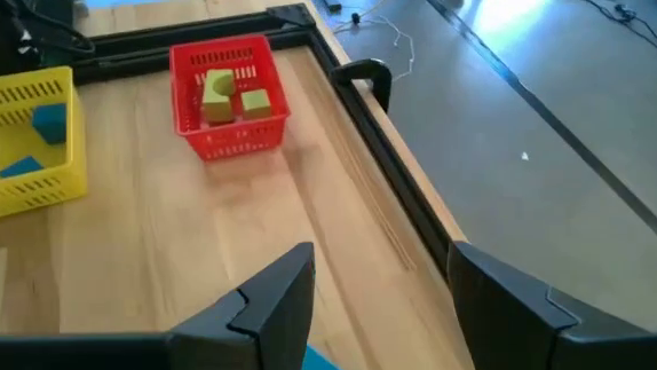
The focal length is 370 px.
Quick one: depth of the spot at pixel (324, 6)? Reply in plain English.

Seen from the camera, the spot at pixel (324, 6) lies at a depth of 7.7 ft.

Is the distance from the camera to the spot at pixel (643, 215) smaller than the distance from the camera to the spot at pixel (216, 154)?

no

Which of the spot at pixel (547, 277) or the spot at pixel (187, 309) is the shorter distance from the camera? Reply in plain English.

Looking at the spot at pixel (547, 277) and the spot at pixel (187, 309), what sits nearer the lens is the spot at pixel (187, 309).

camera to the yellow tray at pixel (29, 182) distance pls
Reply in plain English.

From where the picture was taken, the yellow tray at pixel (29, 182) is about 1.1 ft away.

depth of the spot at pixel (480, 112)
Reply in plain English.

The range from the camera to the spot at pixel (480, 112) is 5.9 ft.

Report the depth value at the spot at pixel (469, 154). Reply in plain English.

The z-distance from the camera to the spot at pixel (469, 154) is 5.4 ft.

